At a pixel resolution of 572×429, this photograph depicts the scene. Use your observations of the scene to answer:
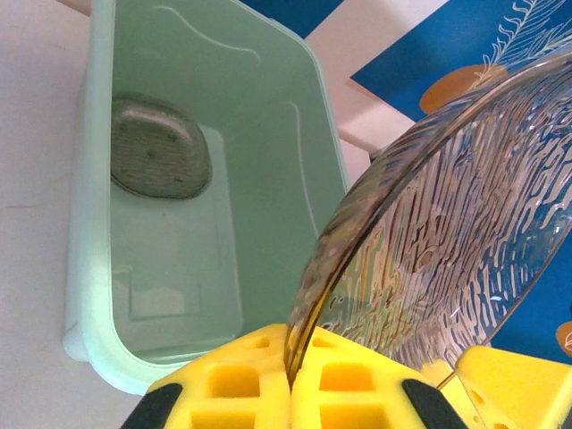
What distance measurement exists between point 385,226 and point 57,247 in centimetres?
34.7

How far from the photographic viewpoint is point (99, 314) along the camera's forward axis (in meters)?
0.18

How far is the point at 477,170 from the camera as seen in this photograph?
0.13 metres

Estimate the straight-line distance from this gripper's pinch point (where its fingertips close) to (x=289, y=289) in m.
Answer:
0.30

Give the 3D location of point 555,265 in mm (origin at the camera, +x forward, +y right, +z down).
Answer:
(595, 460, 89)

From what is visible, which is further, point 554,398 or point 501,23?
point 501,23

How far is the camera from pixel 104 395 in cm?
32.8

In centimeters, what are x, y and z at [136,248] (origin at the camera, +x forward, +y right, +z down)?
(39.7, -17.0, 3.9)

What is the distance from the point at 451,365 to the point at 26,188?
394 mm

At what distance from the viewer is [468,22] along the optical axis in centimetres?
54.4

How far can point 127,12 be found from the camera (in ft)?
1.11

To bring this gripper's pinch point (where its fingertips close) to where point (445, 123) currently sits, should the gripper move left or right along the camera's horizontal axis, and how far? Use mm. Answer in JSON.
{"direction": "right", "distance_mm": 32}

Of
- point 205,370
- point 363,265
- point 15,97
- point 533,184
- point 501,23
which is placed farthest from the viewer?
point 501,23

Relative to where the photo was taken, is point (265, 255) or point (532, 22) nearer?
point (265, 255)

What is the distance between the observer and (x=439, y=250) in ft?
0.46

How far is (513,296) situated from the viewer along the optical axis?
0.18 metres

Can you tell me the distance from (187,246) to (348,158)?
45.7 centimetres

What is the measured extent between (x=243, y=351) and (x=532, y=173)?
0.442ft

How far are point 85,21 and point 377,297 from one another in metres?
0.52

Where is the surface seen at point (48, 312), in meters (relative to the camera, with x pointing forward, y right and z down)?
(0.322, -0.220, 0.091)

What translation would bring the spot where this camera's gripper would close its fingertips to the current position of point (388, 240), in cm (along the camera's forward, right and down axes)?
(2.8, 3.4, -2.6)

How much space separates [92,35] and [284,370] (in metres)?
0.27

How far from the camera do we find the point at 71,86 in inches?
16.26

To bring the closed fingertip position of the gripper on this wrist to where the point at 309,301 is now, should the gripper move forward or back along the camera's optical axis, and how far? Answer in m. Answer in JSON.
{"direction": "back", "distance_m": 0.023}

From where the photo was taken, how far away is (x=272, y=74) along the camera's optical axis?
1.469ft

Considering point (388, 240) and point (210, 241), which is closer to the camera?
point (388, 240)

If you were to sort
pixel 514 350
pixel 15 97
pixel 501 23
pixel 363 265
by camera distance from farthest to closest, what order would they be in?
pixel 514 350
pixel 501 23
pixel 15 97
pixel 363 265
